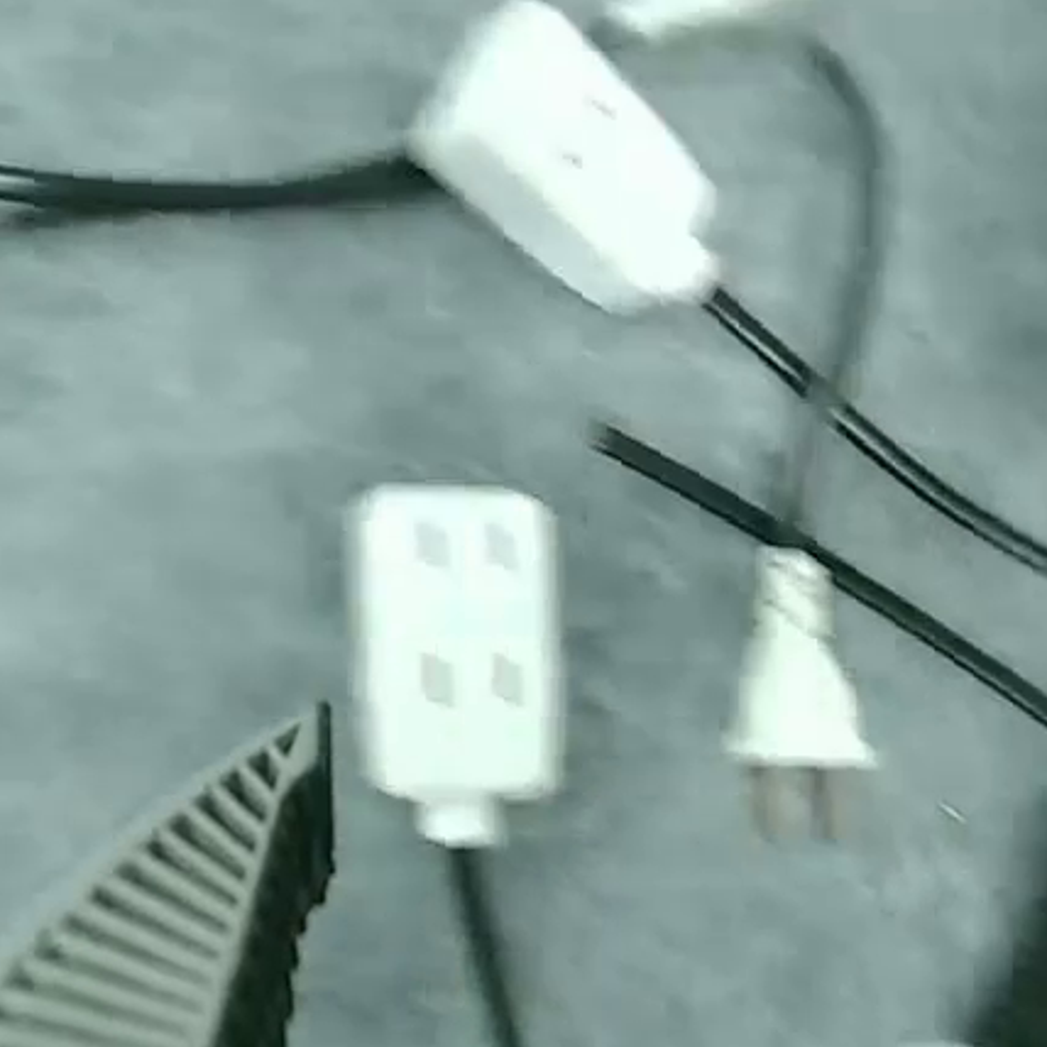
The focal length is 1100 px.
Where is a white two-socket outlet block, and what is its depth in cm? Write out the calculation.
Location: (453, 637)
Opposite edges: (448, 485), (463, 847)
Span in the image = √((463 - 448)² + (847 - 485)²) = 362 px
Real span ≈ 6.0 cm
Depth = focal length · real span / span in the image = 1100 · 6.0 / 362 = 18.2 cm
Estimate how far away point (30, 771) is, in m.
0.178
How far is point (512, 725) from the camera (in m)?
0.180
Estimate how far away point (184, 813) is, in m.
0.105
